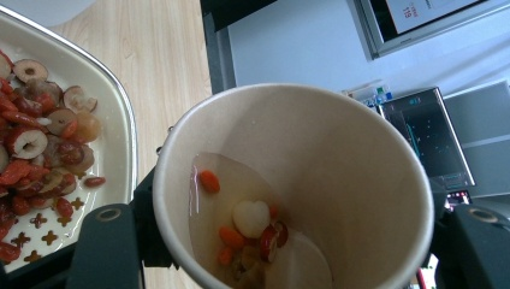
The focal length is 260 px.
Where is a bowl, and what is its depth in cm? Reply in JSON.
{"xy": [291, 133], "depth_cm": 11.0}
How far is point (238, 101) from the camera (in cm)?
9.5
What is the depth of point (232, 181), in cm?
11.6
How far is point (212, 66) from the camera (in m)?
1.71
